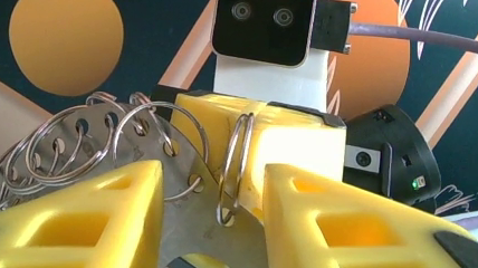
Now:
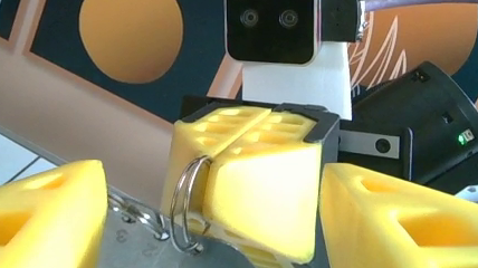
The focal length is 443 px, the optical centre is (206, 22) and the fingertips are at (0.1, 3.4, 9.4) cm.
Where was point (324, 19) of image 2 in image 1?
[316, 25]
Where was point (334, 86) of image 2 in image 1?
[312, 95]
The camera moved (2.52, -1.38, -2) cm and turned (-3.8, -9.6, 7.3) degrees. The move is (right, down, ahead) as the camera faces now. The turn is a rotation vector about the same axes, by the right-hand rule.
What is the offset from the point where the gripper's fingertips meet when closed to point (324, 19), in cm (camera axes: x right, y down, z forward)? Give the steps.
Same point in image 1: (316, 25)
Lens distortion: small
Corrected for the turn = (316, 25) rotated by (3.8, 9.6, -7.3) degrees = (397, -25)
Parallax in x = 397 − 324 = 73 px
Pixels from centre = 397 − 206 = 191 px
Depth = (focal length × move right − pixels from centre × move ahead) / parallax = (443 × 2.52 − 191 × (-2)) / 73 = (1116.36 − (-382)) / 73 = 1498.36 / 73 = 20.5 cm
Right of the camera = (x − centre x) × depth / focal length = (324 − 206) × 20.5 / 443 = 5.5 cm
Down from the camera = (y − centre y) × depth / focal length = (19 − 22) × 20.5 / 443 = -0.1 cm
From the fingertips = (right, down, depth) − fingertips = (5.5, -0.1, 20.5) − (0.1, 3.4, 9.4) = (5.4, -3.5, 11.1) cm
Would the fingertips close on that exact spot? no
